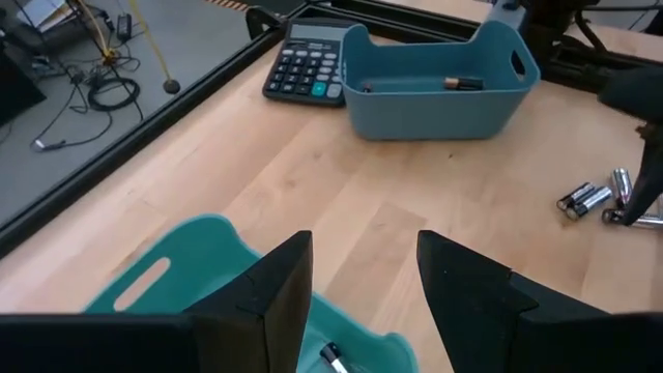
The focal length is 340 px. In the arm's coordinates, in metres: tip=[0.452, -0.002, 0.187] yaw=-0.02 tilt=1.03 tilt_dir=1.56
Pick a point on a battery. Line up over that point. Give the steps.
Battery: pixel (572, 198)
Going straight down, the gripper lands at: (355, 370)
Offset right in the picture ≈ 0.219 m
Offset up in the picture ≈ 0.144 m
Picture right, in the arm's axes = (cos(yaw), sin(yaw)) = (cos(-0.02), sin(-0.02)) = (1.000, -0.020)
Picture up, in the arm's axes = (-sin(yaw), cos(yaw)) = (0.020, 1.000)
Move = offset right × picture right + offset up × picture up = 0.219 × (1.000, -0.020) + 0.144 × (0.020, 1.000) = (0.222, 0.140) m
Goal = tip + move = (0.452, -0.002) + (0.222, 0.140) = (0.674, 0.138) m
Distance to move = √(0.222² + 0.140²) = 0.262 m
Lined up before moving (within 0.02 m)? 0.262 ≥ 0.02, so no
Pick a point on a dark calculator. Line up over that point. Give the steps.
Dark calculator: pixel (303, 82)
Going straight down, the gripper lands at: (355, 370)
Offset right in the picture ≈ -0.056 m
Offset up in the picture ≈ 0.346 m
Picture right, in the arm's axes = (cos(yaw), sin(yaw)) = (cos(-0.02), sin(-0.02)) = (1.000, -0.020)
Picture up, in the arm's axes = (-sin(yaw), cos(yaw)) = (0.020, 1.000)
Move = offset right × picture right + offset up × picture up = -0.056 × (1.000, -0.020) + 0.346 × (0.020, 1.000) = (-0.049, 0.347) m
Goal = tip + move = (0.452, -0.002) + (-0.049, 0.347) = (0.403, 0.345) m
Distance to move = √((-0.049)² + 0.347²) = 0.350 m
Lined up before moving (within 0.02 m)? 0.350 ≥ 0.02, so no
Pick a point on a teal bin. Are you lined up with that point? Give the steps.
Teal bin: pixel (408, 110)
Going straight down, the gripper lands at: (355, 370)
Offset right in the picture ≈ 0.065 m
Offset up in the picture ≈ 0.233 m
Picture right, in the arm's axes = (cos(yaw), sin(yaw)) = (cos(-0.02), sin(-0.02)) = (1.000, -0.020)
Picture up, in the arm's axes = (-sin(yaw), cos(yaw)) = (0.020, 1.000)
Move = offset right × picture right + offset up × picture up = 0.065 × (1.000, -0.020) + 0.233 × (0.020, 1.000) = (0.070, 0.232) m
Goal = tip + move = (0.452, -0.002) + (0.070, 0.232) = (0.522, 0.230) m
Distance to move = √(0.070² + 0.232²) = 0.242 m
Lined up (within 0.02 m)? 0.242 ≥ 0.02, so no
